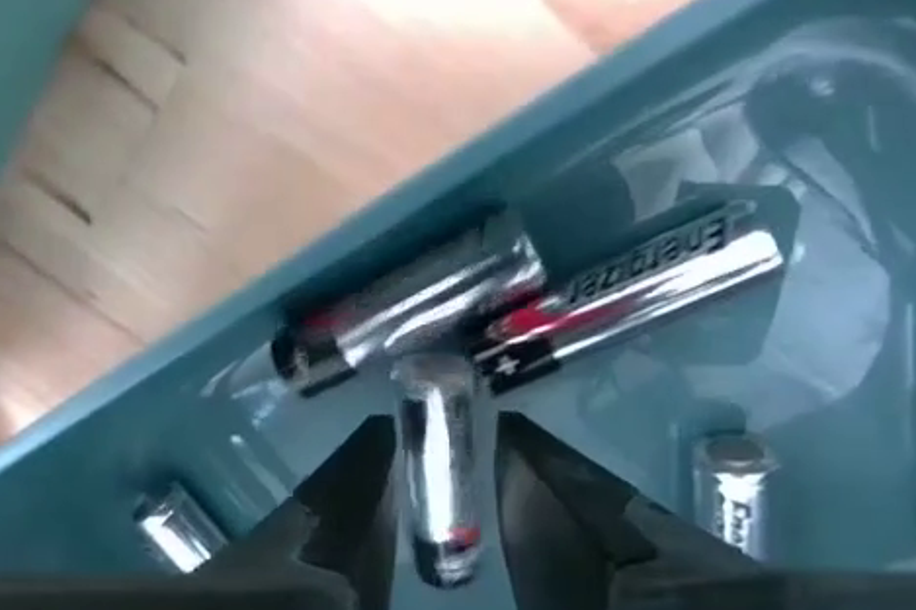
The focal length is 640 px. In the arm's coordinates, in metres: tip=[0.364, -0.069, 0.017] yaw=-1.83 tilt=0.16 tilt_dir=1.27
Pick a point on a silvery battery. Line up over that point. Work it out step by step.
Silvery battery: pixel (733, 468)
Where the gripper would land: (438, 447)
Error right in the image ~ 0.052 m
Error up in the image ~ -0.006 m
Image right, in the arm's axes = (cos(yaw), sin(yaw)) = (cos(-1.83), sin(-1.83)) = (-0.256, -0.967)
Image up, in the arm's axes = (-sin(yaw), cos(yaw)) = (0.967, -0.256)
Move = error right * image right + error up * image up = 0.052 * (-0.256, -0.967) + (-0.006) * (0.967, -0.256) = (-0.019, -0.049) m
Target = tip + move = (0.364, -0.069) + (-0.019, -0.049) = (0.345, -0.118) m
Length of the move = sqrt((-0.019)**2 + (-0.049)**2) = 0.053 m
Already lined up (within 0.02 m)? 0.053 >= 0.02, so no
